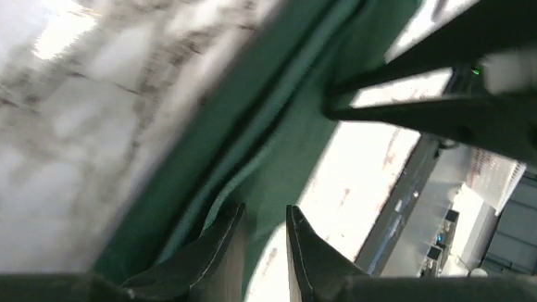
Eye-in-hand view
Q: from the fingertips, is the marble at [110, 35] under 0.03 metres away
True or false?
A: false
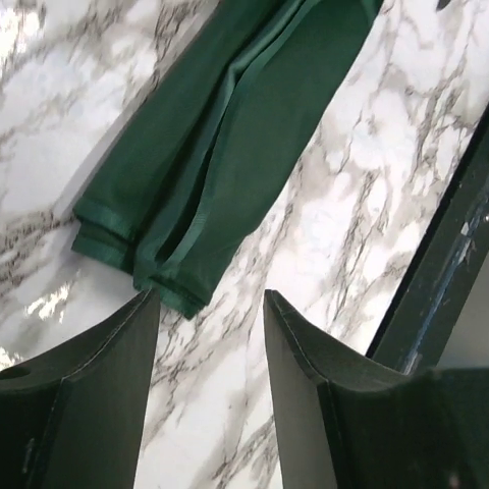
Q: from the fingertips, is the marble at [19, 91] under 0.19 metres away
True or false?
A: true
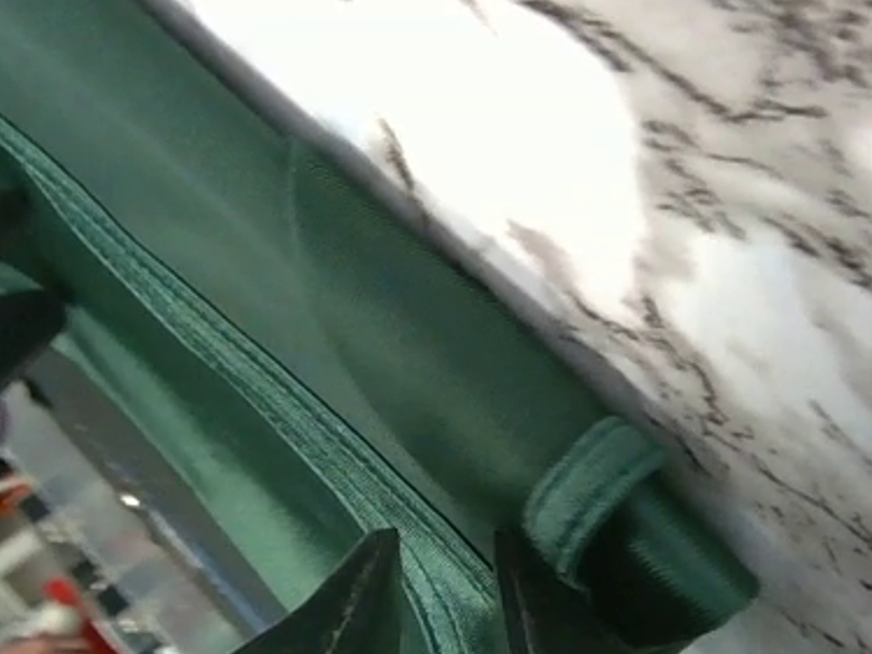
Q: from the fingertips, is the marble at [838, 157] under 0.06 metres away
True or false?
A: false
